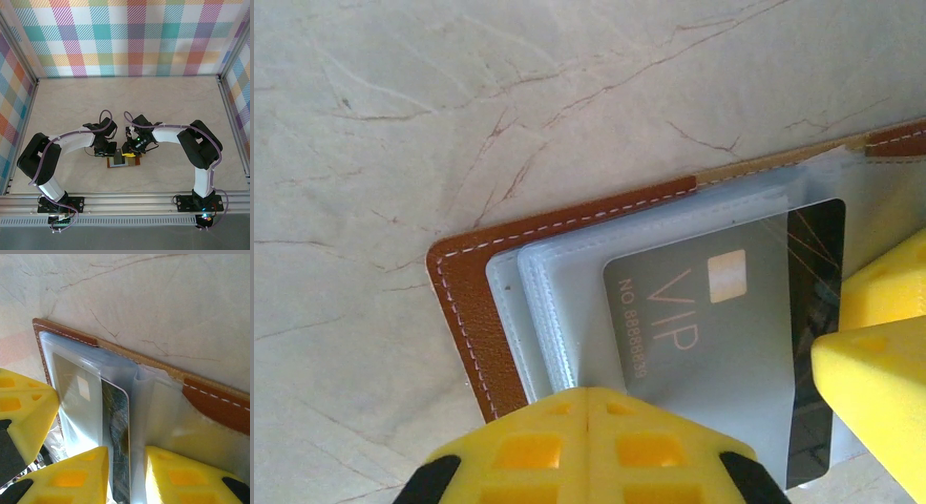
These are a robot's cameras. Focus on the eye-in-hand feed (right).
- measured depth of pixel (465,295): 8.6 centimeters.
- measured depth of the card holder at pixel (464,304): 8.6 centimeters.
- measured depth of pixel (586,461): 6.1 centimeters.
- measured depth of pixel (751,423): 10.5 centimeters.
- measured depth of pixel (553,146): 8.0 centimeters.
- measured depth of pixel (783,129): 9.1 centimeters.
